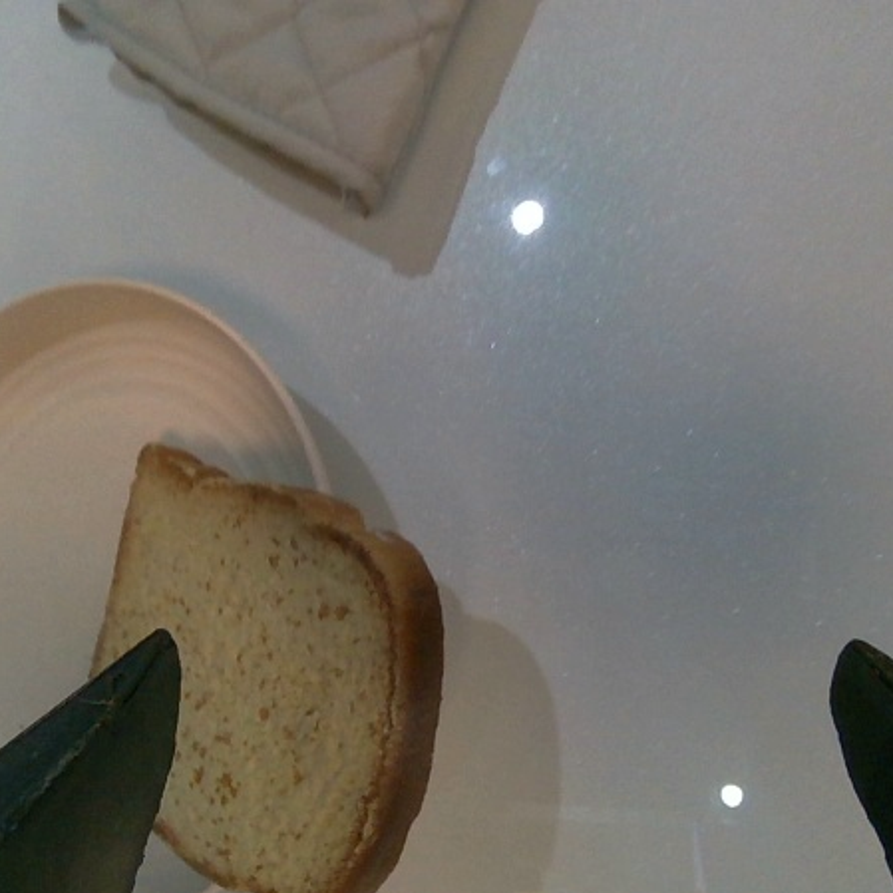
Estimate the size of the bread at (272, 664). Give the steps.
Physical size ~ 10.6 cm
Edges: (224, 885), (311, 491)
Size in pixels = sqrt((311 - 224)**2 + (885 - 491)**2) = 403 px
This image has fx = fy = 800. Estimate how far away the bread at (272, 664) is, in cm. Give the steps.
Depth = focal length * physical size / size in pixels = 800 * 10.6 / 403 = 21.0 cm
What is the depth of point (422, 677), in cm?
18.6
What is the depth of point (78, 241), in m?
0.329
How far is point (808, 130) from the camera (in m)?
0.235
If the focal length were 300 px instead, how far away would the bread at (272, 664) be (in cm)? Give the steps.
Depth = focal length * physical size / size in pixels = 300 * 10.6 / 403 = 7.9 cm
